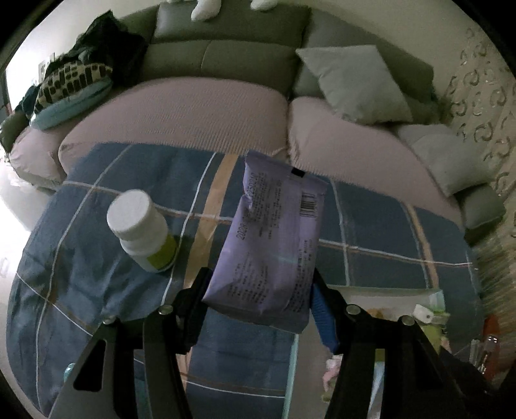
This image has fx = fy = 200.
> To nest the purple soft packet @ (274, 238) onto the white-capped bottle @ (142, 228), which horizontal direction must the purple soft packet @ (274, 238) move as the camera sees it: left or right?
left
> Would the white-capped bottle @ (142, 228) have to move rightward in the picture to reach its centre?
yes
